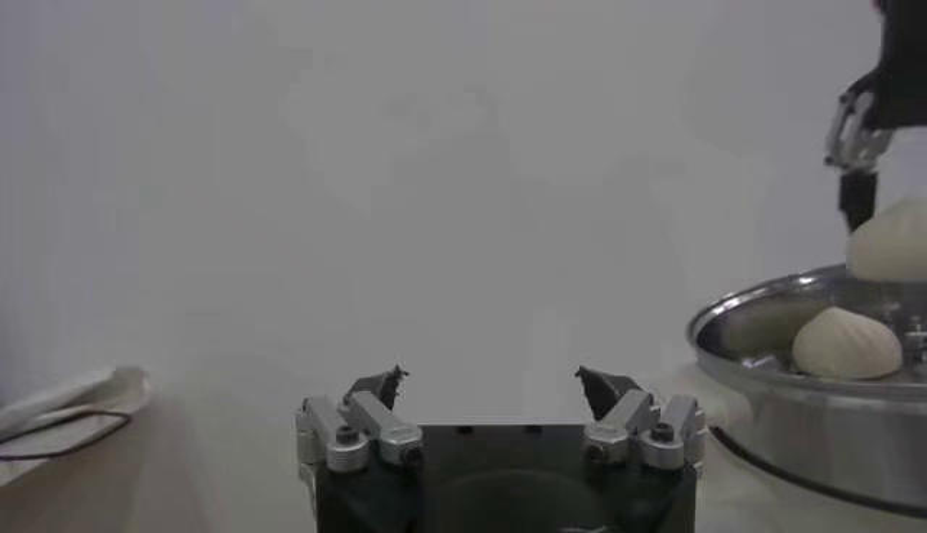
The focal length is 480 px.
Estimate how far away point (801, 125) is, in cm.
62.0
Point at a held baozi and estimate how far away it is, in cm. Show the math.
Pixel: (891, 238)
Endpoints: (886, 209), (886, 281)
Span in pixels = 281 - 209 = 72 px
Physical span ≈ 4.7 cm
Depth = focal length * physical span / span in pixels = 480 * 4.7 / 72 = 31.3 cm
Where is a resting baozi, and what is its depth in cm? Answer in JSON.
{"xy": [848, 343], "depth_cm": 39.6}
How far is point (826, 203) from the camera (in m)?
0.63
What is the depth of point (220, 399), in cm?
65.6
